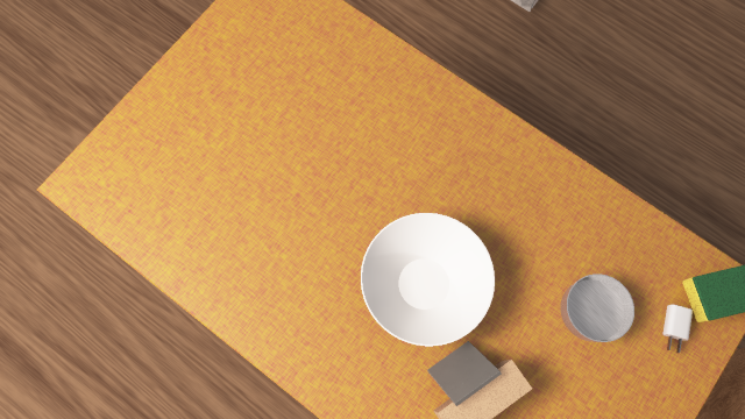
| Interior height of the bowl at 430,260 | 54 mm |
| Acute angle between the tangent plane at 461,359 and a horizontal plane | 53 degrees |
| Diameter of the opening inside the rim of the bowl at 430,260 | 166 mm |
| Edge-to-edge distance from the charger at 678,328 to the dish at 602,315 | 52 mm |
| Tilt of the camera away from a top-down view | 15 degrees |
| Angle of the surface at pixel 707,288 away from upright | 90 degrees |
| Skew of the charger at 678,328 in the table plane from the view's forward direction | 16 degrees |
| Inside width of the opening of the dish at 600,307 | 84 mm |
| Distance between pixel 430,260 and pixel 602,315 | 238 mm |
